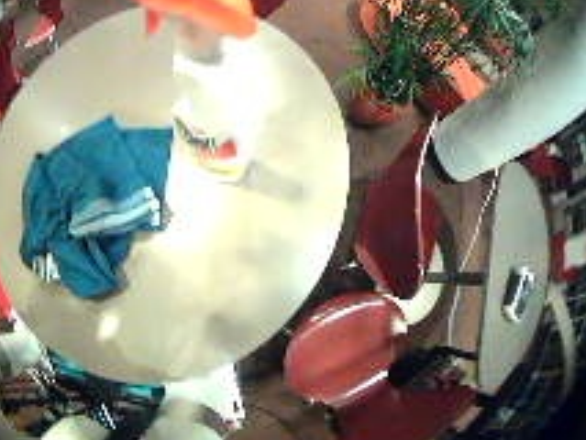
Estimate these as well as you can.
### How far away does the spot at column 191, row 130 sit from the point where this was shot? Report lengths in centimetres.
The z-distance from the camera to the spot at column 191, row 130 is 19.8 centimetres.

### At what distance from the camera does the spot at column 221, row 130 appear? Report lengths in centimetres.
The spot at column 221, row 130 lies at roughly 18.4 centimetres from the camera.

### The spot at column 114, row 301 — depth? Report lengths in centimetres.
The camera sees the spot at column 114, row 301 at a depth of 25.3 centimetres.

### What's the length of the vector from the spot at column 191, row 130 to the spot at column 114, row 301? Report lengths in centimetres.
As the crow flies, the spot at column 191, row 130 to the spot at column 114, row 301 is 29.6 centimetres.

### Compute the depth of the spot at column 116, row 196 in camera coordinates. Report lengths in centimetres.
The range from the camera to the spot at column 116, row 196 is 24.6 centimetres.

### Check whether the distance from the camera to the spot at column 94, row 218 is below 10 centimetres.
no

